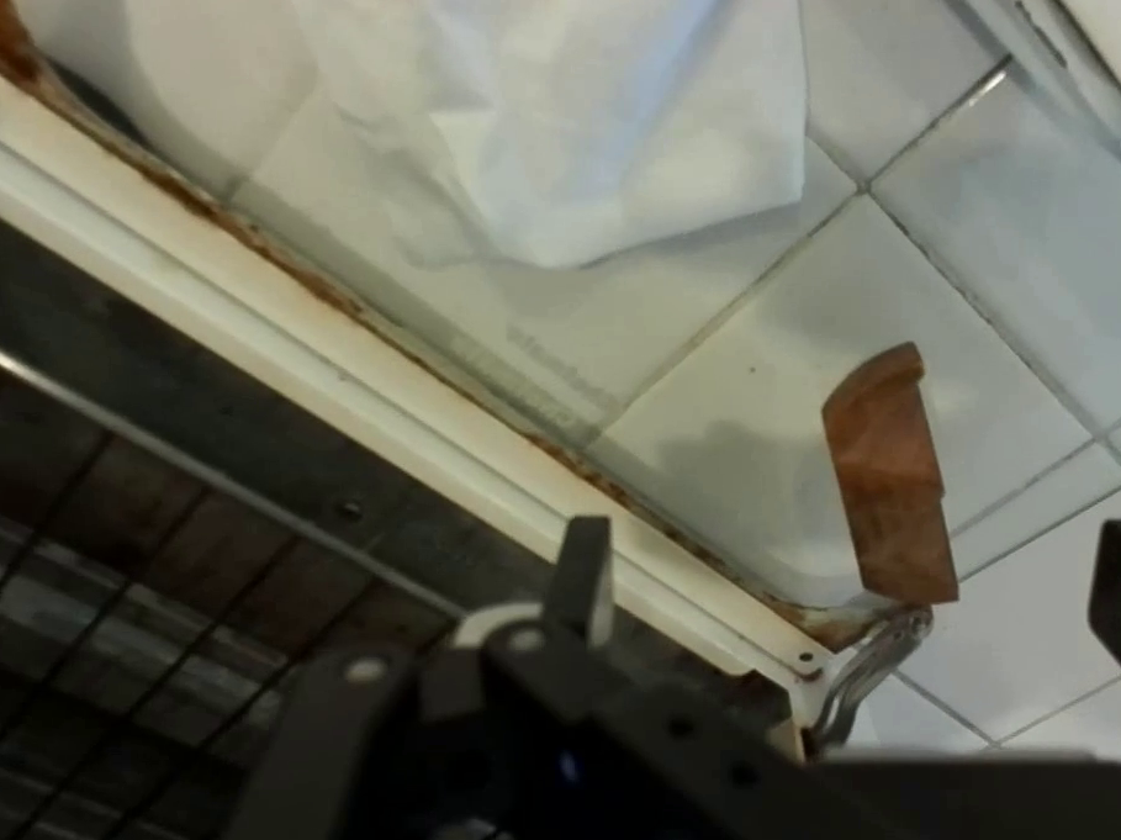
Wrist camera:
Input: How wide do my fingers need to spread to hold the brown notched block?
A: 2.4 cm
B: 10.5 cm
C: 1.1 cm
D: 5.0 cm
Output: A: 2.4 cm
